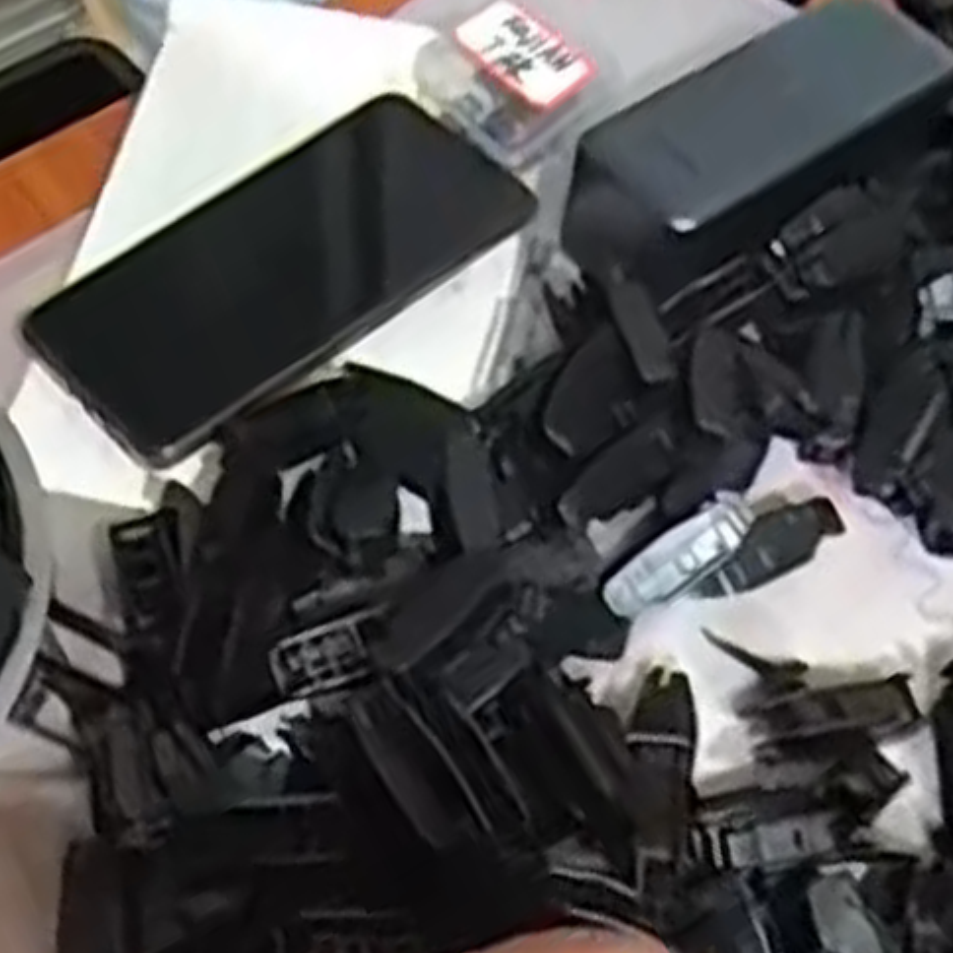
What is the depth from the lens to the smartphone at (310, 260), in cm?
51.0
